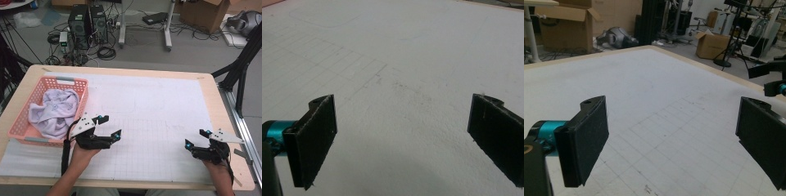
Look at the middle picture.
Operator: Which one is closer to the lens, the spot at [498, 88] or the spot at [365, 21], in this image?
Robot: The spot at [498, 88].
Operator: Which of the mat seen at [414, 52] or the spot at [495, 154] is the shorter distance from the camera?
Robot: The spot at [495, 154].
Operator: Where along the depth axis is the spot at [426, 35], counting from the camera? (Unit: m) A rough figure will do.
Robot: 0.28 m.
